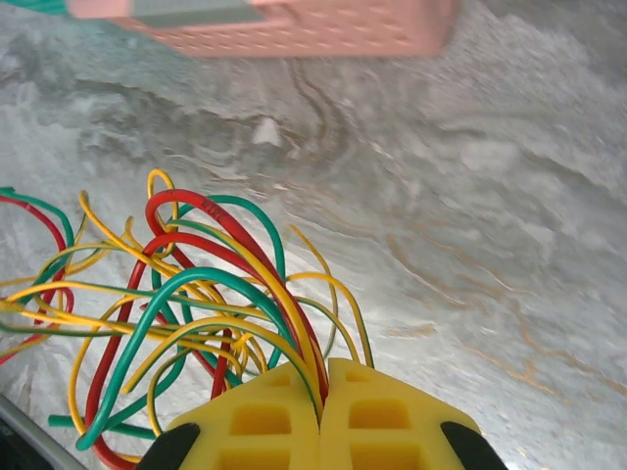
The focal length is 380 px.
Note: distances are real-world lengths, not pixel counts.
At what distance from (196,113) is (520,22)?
21.0 centimetres

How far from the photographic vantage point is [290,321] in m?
0.077

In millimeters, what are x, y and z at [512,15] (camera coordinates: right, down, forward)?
(92, -103, 176)

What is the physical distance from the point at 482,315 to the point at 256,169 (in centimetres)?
15.7

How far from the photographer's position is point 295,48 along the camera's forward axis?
218 millimetres

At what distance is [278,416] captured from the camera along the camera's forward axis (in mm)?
71

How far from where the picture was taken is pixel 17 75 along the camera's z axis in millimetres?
431

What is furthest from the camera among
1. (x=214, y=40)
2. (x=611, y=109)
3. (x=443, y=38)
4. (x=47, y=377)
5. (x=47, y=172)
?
(x=47, y=172)

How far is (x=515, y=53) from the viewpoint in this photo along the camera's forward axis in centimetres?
17.5

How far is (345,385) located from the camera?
0.077m

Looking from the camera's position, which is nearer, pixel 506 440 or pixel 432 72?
pixel 506 440

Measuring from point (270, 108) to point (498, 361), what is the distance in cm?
19.2

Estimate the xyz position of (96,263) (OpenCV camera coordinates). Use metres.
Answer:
(-0.189, 0.025, 0.329)

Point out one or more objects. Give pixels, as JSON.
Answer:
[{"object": "cables", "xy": [196, 304]}]

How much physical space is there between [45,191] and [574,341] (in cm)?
45.1

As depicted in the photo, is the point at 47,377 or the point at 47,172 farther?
the point at 47,172

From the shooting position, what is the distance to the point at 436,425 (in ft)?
0.203

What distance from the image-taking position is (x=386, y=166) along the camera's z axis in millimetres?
203
